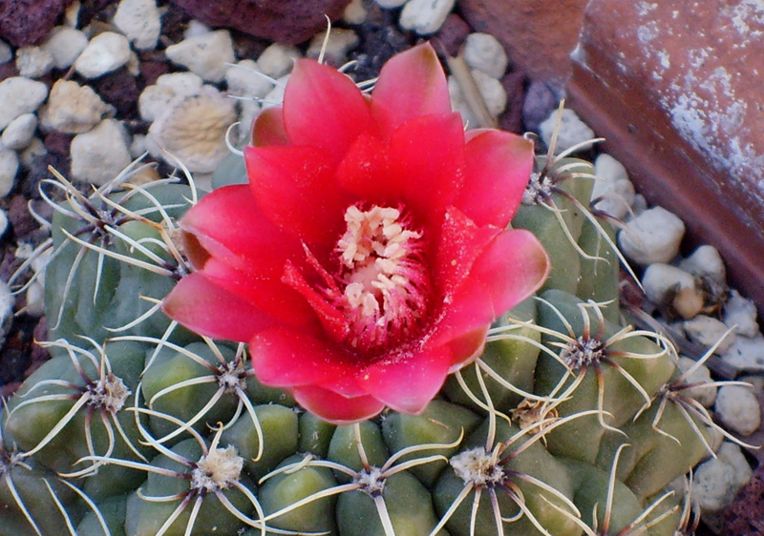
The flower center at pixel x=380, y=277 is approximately 0.5 inches in width.
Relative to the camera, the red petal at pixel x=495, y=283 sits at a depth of 6.0 inches.
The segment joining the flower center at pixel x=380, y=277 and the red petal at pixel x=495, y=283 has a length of 0.9 inches.
